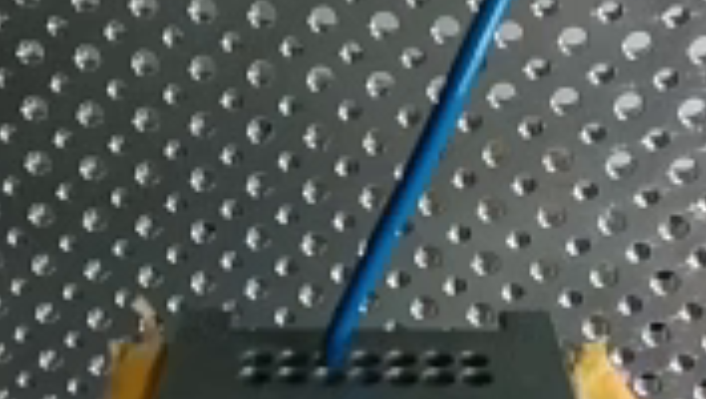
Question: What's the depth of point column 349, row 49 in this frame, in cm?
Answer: ~39.4 centimeters.

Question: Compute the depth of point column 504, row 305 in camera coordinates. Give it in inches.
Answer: ~16.5 inches.

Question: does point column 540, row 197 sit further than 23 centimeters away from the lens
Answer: Yes.

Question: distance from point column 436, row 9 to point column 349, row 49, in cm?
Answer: ~3.3 centimeters.

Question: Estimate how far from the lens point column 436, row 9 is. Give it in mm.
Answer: ~381 millimeters.

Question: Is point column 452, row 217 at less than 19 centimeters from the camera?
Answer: No.

